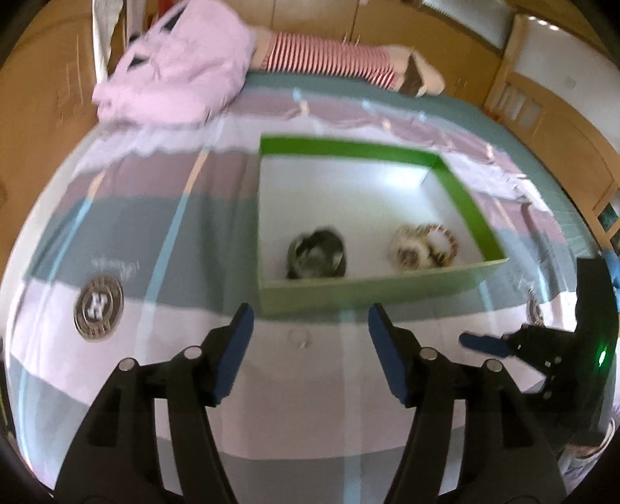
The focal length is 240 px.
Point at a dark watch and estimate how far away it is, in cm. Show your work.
Location: (316, 254)
Endpoints: (287, 254), (344, 252)
Apparent size = √((344 − 287)² + (254 − 252)²) = 57 px
Actual size ≈ 5.8 cm
Depth = focal length × actual size / apparent size = 240 × 5.8 / 57 = 24.4 cm
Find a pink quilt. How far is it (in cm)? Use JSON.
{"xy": [174, 73], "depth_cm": 37.1}
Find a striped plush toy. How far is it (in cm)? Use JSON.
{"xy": [333, 62], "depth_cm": 72.8}
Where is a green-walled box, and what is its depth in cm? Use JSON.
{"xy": [467, 205], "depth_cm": 27.6}
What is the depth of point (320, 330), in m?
0.22
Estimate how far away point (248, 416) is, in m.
0.16
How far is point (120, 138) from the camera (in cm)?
37.4
